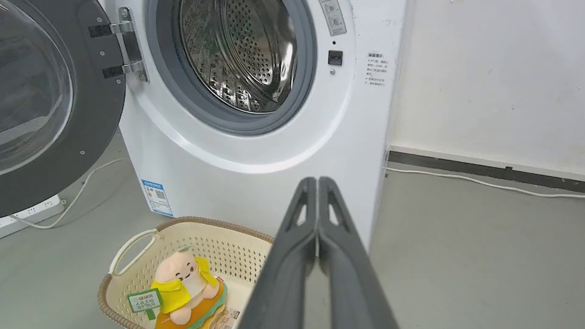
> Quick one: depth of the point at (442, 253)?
~730 mm
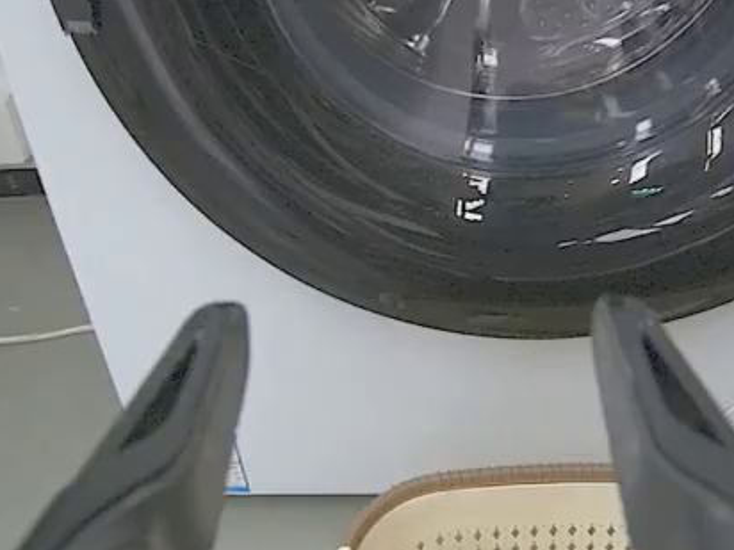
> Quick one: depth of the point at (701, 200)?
~463 mm
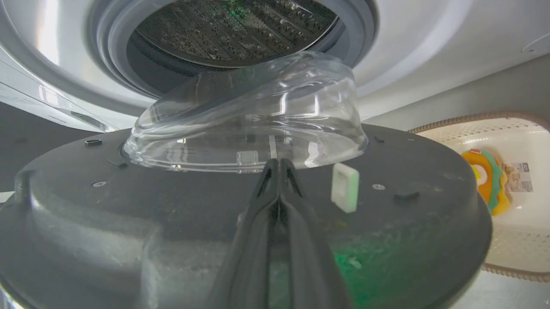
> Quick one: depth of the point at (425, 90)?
~445 mm
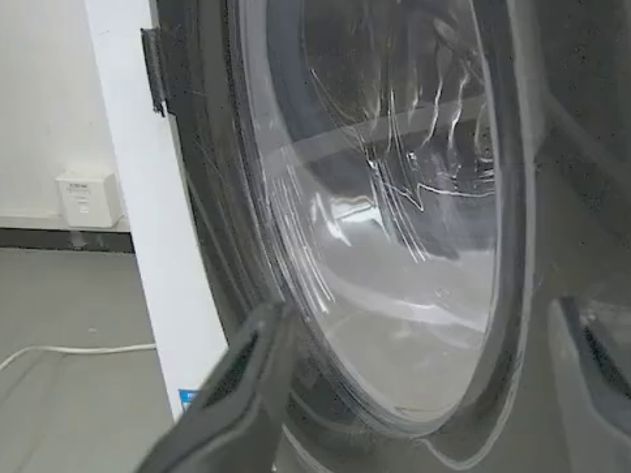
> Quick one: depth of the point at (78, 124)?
~1208 mm
